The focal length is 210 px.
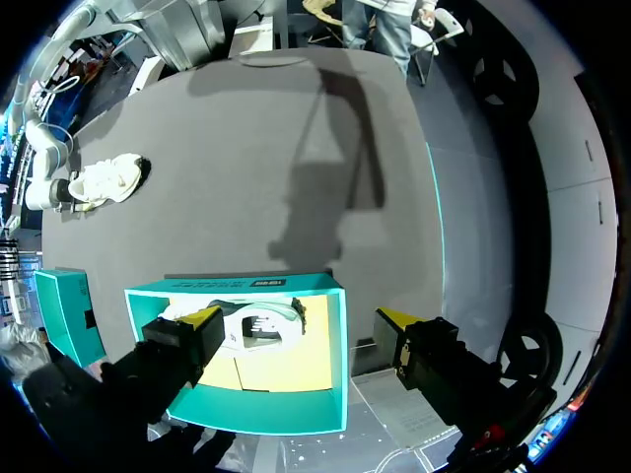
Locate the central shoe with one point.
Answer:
(105, 179)

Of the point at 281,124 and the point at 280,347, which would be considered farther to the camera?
the point at 281,124

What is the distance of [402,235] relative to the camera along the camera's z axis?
418mm

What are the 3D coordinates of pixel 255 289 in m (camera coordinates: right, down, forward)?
(-0.078, 0.078, 0.293)

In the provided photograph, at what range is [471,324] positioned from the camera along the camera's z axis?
4.225ft

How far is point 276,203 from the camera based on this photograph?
40.7cm

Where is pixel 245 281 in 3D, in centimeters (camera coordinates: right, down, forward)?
(-11.4, 8.1, 35.6)

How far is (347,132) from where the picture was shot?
0.419m

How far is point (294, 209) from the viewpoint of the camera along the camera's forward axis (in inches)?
16.07

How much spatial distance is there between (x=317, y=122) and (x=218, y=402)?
672 mm

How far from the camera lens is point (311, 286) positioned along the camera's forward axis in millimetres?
295

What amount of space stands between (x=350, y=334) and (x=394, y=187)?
33.1cm

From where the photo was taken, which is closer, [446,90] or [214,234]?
[214,234]

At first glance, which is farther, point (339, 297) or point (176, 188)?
point (176, 188)

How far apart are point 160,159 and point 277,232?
0.361 m

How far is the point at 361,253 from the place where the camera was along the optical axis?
41.1 cm

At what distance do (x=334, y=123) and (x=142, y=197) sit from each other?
49.9cm

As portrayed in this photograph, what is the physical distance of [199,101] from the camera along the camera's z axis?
1.333 feet
